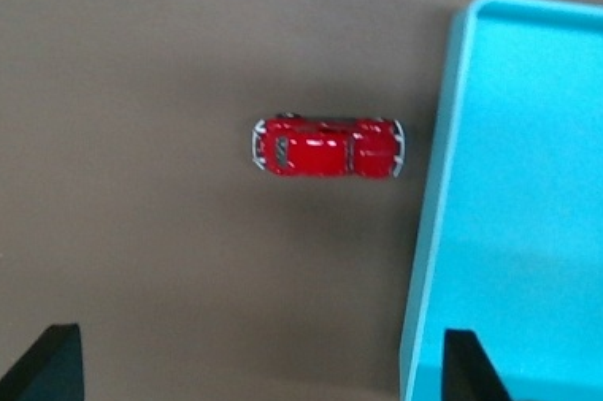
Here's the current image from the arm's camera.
The breadth of the red beetle toy is about four centimetres.
The blue box at x=591, y=216 lies at a distance from the red beetle toy at x=324, y=145 of about twenty-two centimetres.
Along its longest axis, the red beetle toy measures twelve centimetres.
